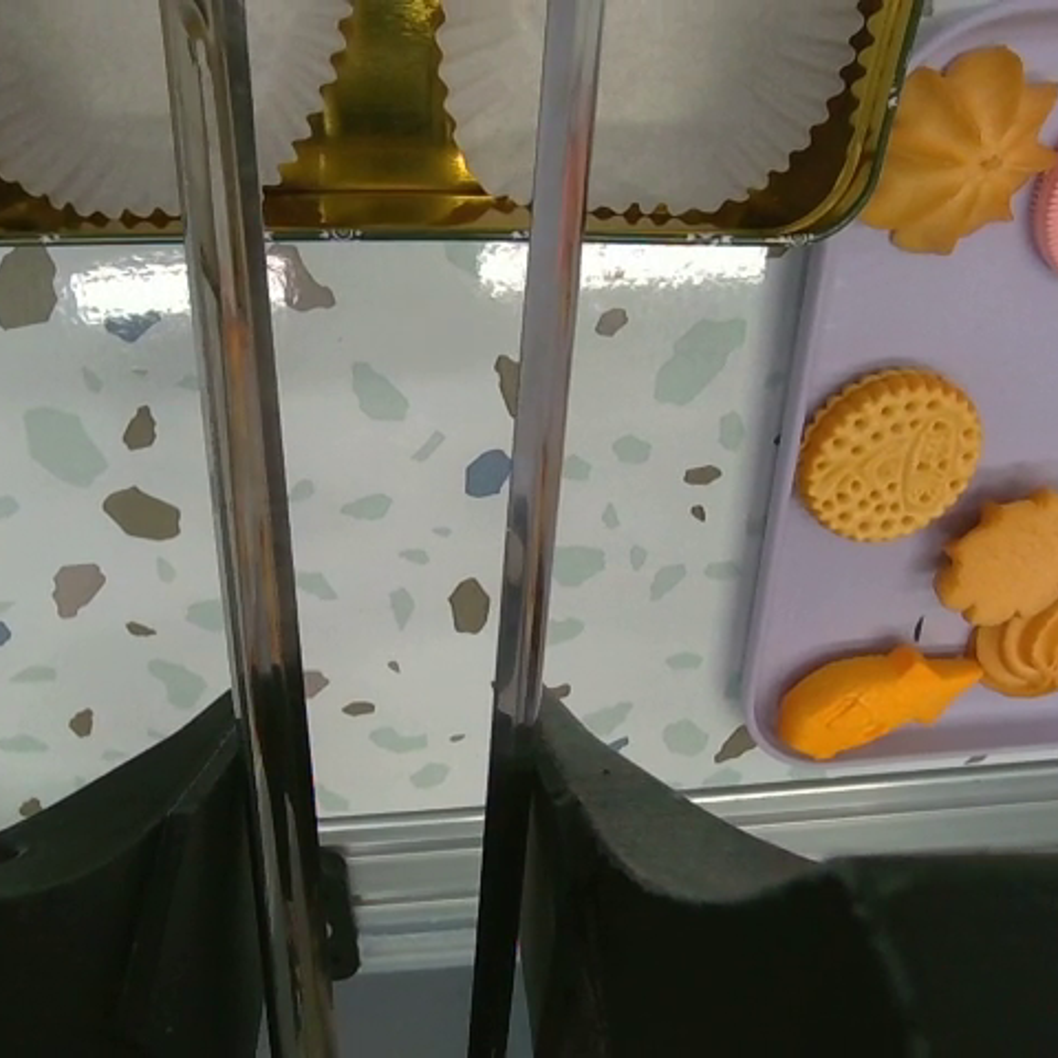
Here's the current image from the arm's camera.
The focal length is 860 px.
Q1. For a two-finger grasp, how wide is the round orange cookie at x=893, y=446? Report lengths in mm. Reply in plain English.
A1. That'd be about 46 millimeters.

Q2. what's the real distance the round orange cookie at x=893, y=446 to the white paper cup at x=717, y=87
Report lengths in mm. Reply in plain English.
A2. Somewhere around 102 millimeters.

